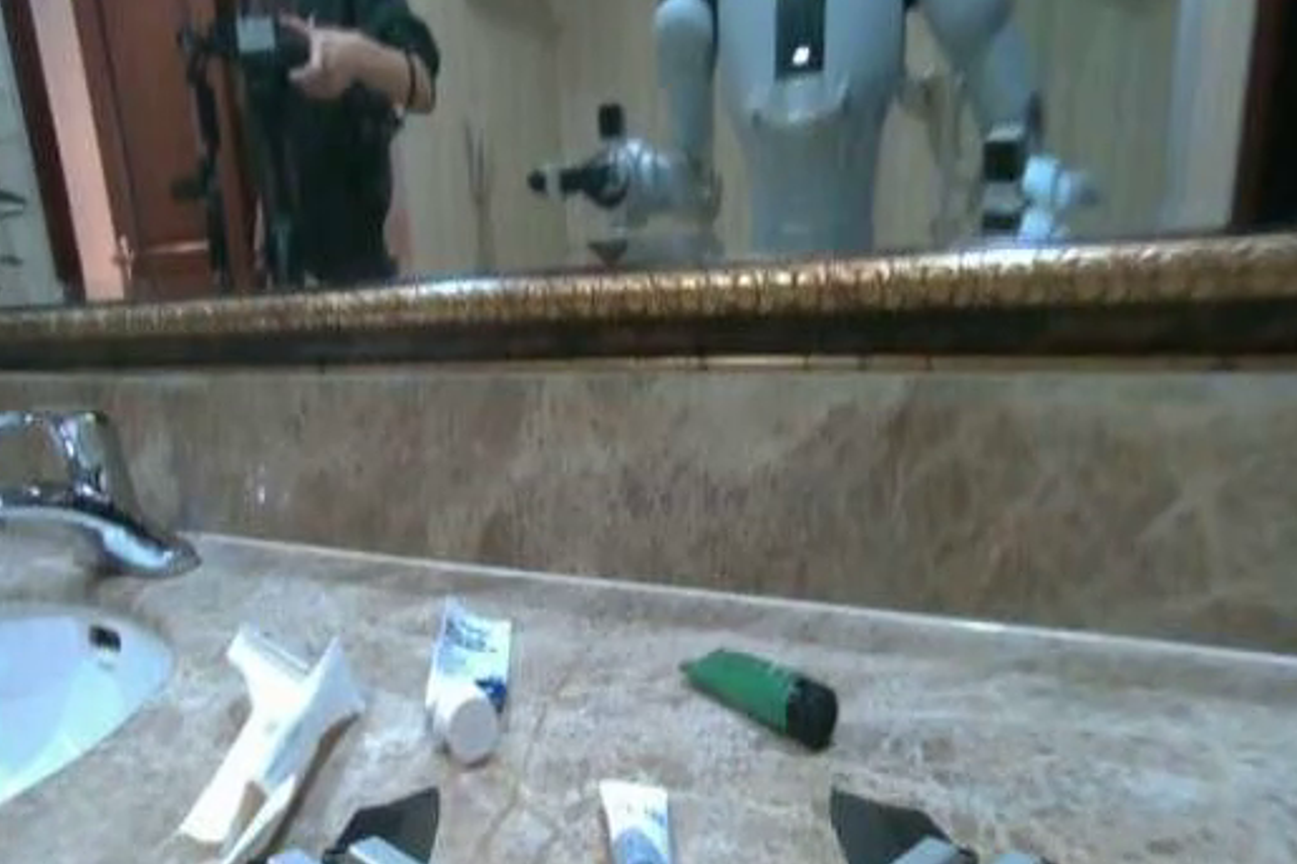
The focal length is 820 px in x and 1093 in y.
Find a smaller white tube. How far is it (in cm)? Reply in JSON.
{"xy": [638, 829], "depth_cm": 37.7}
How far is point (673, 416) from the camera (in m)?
0.588
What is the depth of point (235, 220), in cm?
166.3
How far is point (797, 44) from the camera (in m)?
1.210
